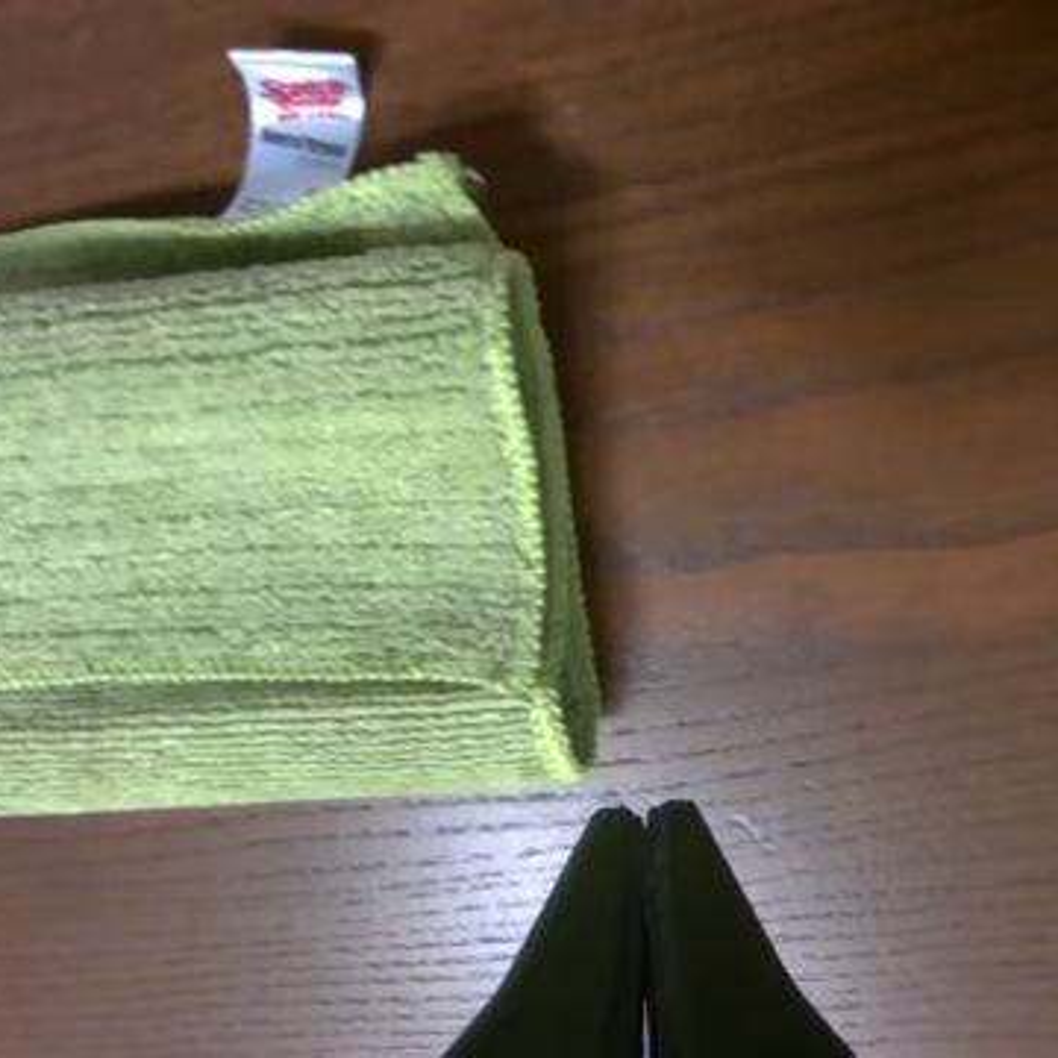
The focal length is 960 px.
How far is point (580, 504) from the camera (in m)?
0.172
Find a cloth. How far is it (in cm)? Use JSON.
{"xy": [113, 504], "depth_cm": 15.9}
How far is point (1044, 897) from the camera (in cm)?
16.9
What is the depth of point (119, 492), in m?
0.158
